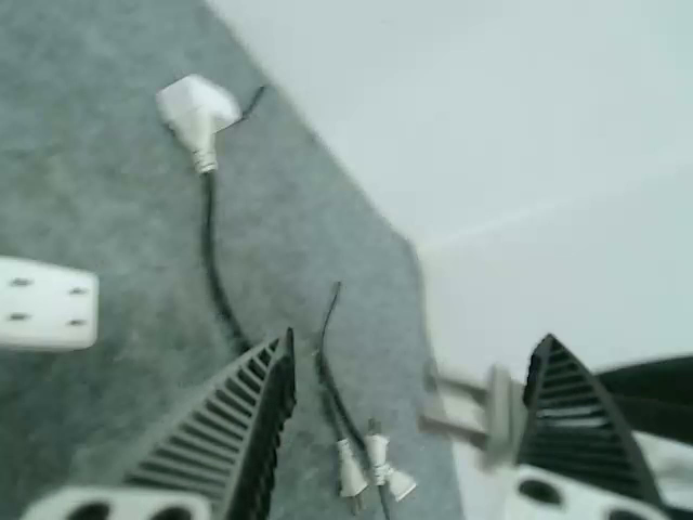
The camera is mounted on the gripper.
Q1. Which has the larger distance to the camera, point (x=458, y=336) or point (x=185, y=282)?
A1. Point (x=458, y=336).

Q2. Looking at this photo, would you say point (x=196, y=444) is nearer to the camera than point (x=280, y=171)? True or false?
A2. True.

Q3. Need depth of point (x=460, y=74) from the camera. A rough figure will do.
A3. 512 millimeters.

Q4. Answer this for the image: point (x=131, y=427) closer to the camera than point (x=290, y=181)? True or false?
A4. True.

Q5. Calculate the distance from point (x=131, y=427) to point (x=290, y=181). A rough figure will do.
A5. 263 millimeters.

